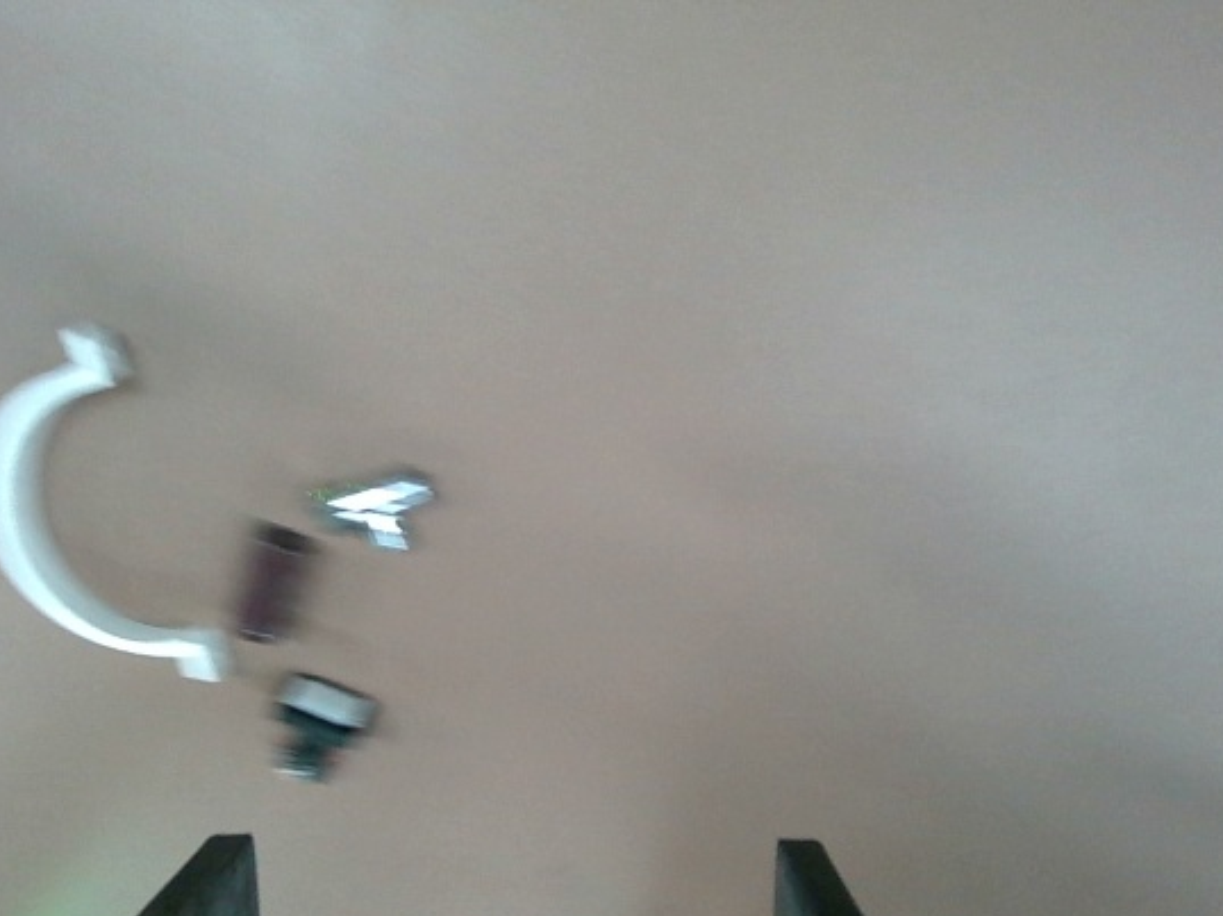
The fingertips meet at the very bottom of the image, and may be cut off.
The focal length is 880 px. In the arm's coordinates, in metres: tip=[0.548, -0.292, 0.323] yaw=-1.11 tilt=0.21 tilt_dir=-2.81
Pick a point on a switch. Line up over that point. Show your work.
Switch: at (319, 710)
Where the gripper would land: (567, 491)
Offset right in the image ≈ -0.145 m
Offset up in the image ≈ -0.124 m
Image right, in the arm's axes = (cos(yaw), sin(yaw)) = (cos(-1.11), sin(-1.11)) = (0.445, -0.896)
Image up, in the arm's axes = (-sin(yaw), cos(yaw)) = (0.896, 0.445)
Move = offset right · image right + offset up · image up = -0.145 · (0.445, -0.896) + (-0.124) · (0.896, 0.445) = (-0.176, 0.075) m
Target = tip + move = (0.548, -0.292) + (-0.176, 0.075) = (0.372, -0.217) m
Length of the move = √((-0.176)² + 0.075²) = 0.191 m
Lined up before moving (within 0.02 m)? 0.191 ≥ 0.02, so no
